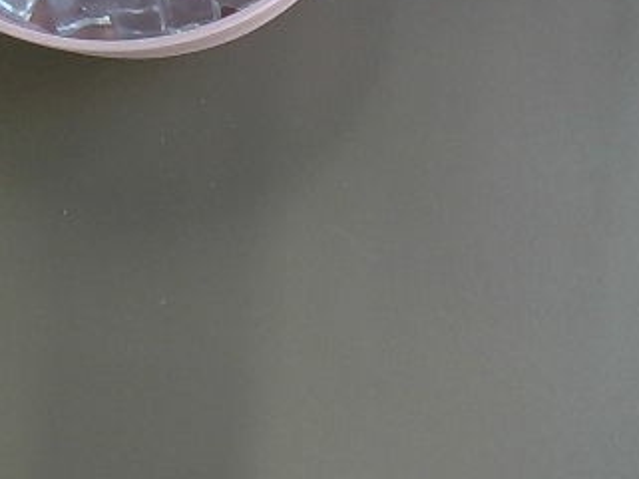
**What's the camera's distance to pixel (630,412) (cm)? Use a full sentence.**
Pixel (630,412) appears at a camera distance of 38.6 centimeters.

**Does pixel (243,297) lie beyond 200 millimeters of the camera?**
yes

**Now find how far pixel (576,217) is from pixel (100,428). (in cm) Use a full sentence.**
Measured in 3D, the distance from pixel (100,428) to pixel (576,217) is 22.1 centimeters.

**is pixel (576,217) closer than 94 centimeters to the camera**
yes

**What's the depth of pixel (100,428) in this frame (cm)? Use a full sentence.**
The range from the camera to pixel (100,428) is 39.1 centimeters.

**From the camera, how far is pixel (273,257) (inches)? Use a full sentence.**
From where the picture was taken, pixel (273,257) is about 15.5 inches away.

